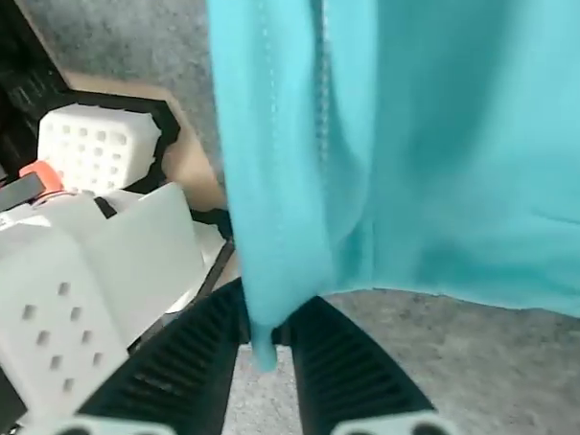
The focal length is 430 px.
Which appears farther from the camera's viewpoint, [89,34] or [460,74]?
[89,34]

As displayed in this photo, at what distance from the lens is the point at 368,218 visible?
155 mm

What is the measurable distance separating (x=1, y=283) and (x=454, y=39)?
0.481 ft

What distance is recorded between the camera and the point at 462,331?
170 millimetres

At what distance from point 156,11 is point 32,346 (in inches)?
4.92

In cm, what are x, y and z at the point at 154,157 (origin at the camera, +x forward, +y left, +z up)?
(19.9, 6.2, 2.8)

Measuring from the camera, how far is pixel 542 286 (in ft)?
0.485

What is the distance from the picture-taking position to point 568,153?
128 mm

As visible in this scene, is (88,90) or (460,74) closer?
(460,74)

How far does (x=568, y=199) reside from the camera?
0.134 m

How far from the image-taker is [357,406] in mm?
84

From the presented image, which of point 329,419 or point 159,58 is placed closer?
point 329,419

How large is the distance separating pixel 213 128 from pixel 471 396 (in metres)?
0.153

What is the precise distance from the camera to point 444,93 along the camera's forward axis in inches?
5.33

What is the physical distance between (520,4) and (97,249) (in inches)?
5.87

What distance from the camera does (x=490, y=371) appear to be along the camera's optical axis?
0.566 ft

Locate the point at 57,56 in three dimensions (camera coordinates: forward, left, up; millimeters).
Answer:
(200, 108, 75)
